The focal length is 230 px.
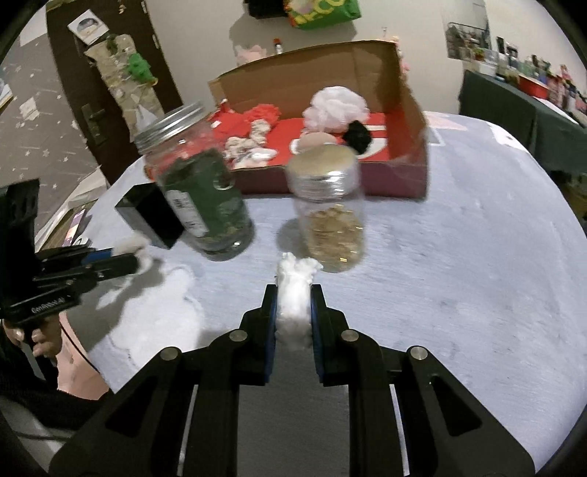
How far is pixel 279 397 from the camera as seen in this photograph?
10.4 centimetres

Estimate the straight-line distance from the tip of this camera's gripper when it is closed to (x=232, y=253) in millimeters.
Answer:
82

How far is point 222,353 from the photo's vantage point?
0.066m

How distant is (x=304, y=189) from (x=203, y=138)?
0.262ft

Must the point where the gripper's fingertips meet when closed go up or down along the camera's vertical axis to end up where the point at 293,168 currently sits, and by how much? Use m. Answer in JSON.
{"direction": "up", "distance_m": 0.071}

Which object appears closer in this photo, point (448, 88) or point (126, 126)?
point (448, 88)

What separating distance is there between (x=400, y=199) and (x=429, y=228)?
43 mm

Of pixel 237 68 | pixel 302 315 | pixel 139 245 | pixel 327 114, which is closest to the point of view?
pixel 302 315

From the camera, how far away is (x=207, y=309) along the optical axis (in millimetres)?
159

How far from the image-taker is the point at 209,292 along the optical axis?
0.562 ft

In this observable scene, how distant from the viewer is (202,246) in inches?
7.24

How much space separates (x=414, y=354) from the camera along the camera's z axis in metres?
0.062

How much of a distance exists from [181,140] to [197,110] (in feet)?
0.077

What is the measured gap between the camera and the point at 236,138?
31.3 centimetres

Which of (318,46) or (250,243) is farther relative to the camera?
(318,46)

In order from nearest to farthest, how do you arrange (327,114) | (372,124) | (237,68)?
(327,114) < (372,124) < (237,68)

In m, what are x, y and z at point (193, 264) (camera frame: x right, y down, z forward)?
(-0.093, 0.029, 0.198)

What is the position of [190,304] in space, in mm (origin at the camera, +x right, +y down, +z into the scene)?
(-82, 58, 166)

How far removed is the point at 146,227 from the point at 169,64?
1686 mm

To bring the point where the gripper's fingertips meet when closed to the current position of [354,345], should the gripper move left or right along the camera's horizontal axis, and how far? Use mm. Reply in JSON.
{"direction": "right", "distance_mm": 21}

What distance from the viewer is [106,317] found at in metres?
0.176

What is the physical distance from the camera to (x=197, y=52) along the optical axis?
103.9cm

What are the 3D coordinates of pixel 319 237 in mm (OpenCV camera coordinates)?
(17, 3, 139)

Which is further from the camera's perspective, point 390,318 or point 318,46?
point 318,46

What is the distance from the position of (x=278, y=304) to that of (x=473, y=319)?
12.1 centimetres

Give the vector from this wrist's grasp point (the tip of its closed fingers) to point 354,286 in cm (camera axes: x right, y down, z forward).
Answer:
(4.1, -0.1, 1.5)

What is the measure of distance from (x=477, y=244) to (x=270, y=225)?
181 millimetres
